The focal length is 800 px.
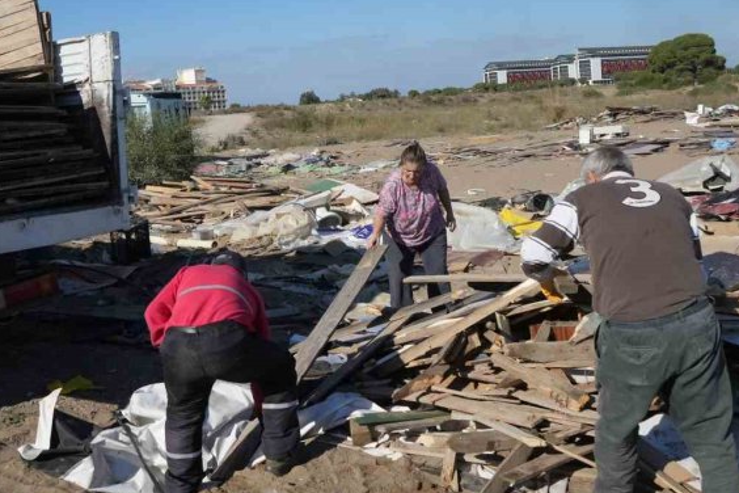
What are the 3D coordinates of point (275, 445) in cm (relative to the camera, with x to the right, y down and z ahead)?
(-52, 109, 448)

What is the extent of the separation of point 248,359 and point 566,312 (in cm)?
234

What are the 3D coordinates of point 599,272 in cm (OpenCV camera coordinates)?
(105, 11, 377)

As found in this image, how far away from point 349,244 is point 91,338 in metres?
4.78

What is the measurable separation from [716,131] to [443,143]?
8.92 m

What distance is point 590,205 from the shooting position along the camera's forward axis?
3.78 m

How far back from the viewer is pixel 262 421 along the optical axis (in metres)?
4.59

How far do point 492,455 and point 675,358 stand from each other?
1332mm

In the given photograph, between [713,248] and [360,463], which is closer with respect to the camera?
[360,463]

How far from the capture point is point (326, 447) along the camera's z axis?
4.84 m

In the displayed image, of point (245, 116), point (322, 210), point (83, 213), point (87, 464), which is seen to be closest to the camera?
point (87, 464)

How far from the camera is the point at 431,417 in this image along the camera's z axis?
4.79 meters

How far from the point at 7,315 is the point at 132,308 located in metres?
2.35

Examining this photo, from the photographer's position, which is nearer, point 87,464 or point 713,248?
point 87,464

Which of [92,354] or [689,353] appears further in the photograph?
[92,354]

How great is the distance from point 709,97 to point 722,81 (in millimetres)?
11346

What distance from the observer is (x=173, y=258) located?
403 inches

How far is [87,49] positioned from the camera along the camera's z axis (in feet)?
19.7

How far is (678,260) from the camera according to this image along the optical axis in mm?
3633

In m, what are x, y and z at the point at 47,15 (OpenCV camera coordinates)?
(-2.51, -1.80, 6.07)

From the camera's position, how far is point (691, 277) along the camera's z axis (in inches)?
142

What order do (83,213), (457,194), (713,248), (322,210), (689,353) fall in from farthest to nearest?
(457,194)
(322,210)
(713,248)
(83,213)
(689,353)

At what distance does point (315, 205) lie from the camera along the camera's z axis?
1310cm
